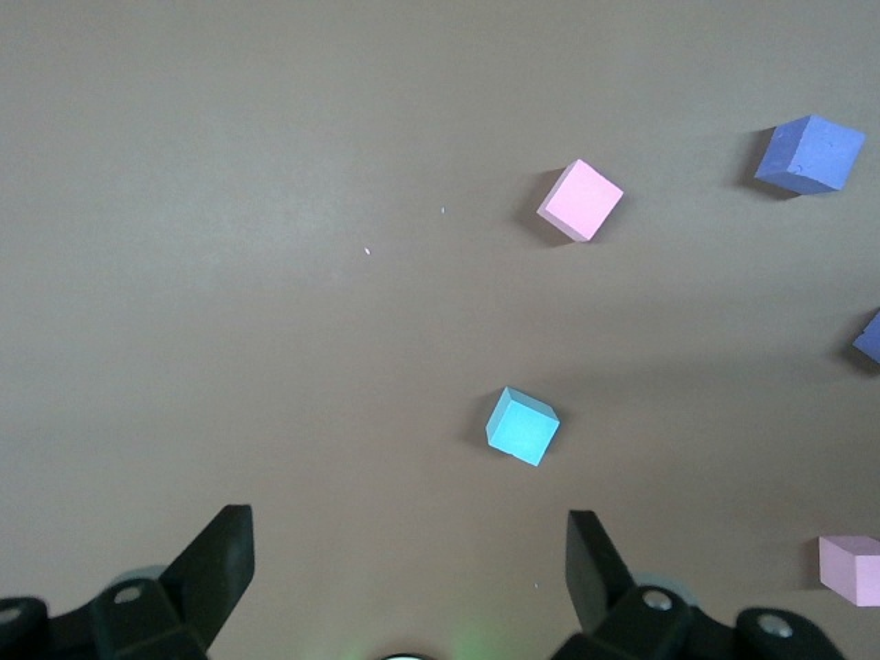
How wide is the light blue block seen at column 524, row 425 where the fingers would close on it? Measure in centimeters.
7.3 cm
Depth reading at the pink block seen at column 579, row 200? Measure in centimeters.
55.4 cm
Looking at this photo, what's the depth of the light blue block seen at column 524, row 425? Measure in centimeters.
59.8 cm
